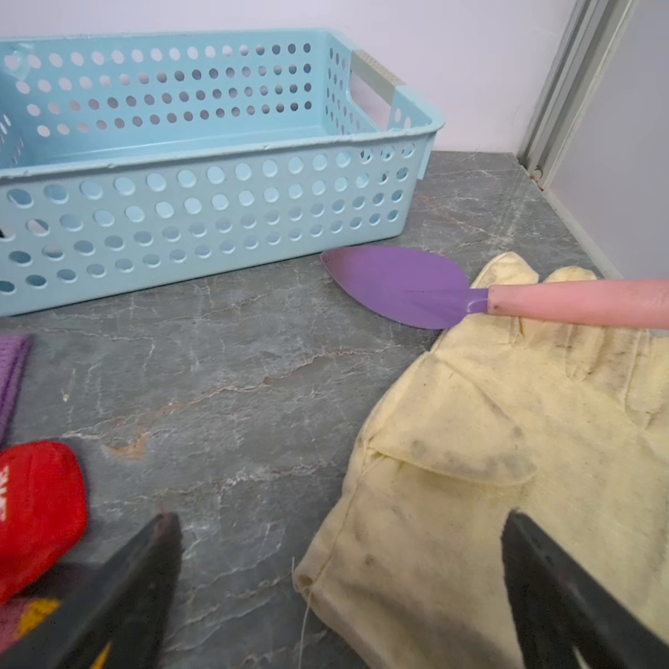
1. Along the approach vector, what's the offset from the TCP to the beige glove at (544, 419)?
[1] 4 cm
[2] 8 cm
[2]
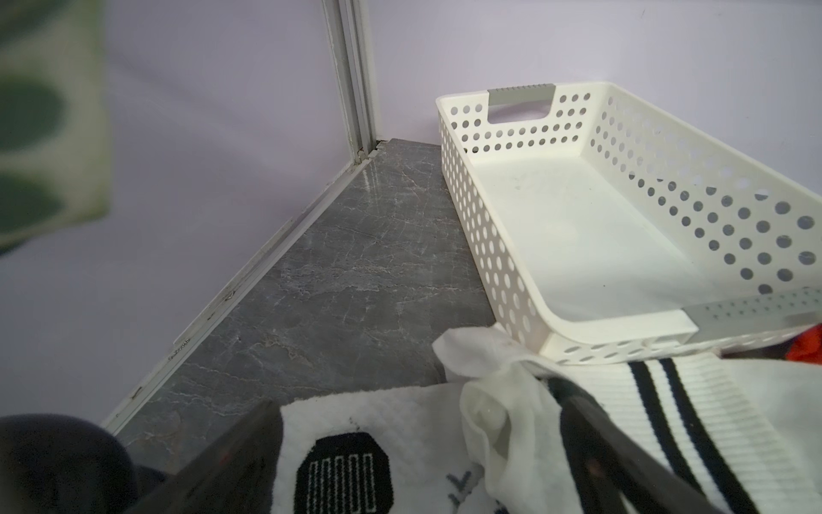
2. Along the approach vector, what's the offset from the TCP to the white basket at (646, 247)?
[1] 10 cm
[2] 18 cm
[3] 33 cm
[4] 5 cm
[2]
